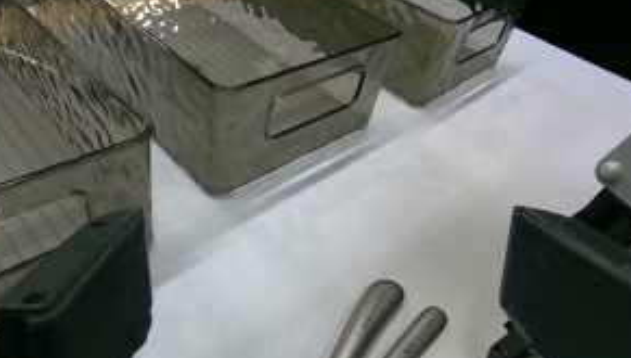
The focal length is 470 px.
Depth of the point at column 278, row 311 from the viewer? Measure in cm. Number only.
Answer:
23.3
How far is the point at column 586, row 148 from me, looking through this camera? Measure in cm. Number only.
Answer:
40.8
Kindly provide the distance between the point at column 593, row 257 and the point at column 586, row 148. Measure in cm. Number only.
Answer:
38.1
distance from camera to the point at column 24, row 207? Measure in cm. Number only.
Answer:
17.2
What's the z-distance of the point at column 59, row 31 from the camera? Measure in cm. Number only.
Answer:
35.7
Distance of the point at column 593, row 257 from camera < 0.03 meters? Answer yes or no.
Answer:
no
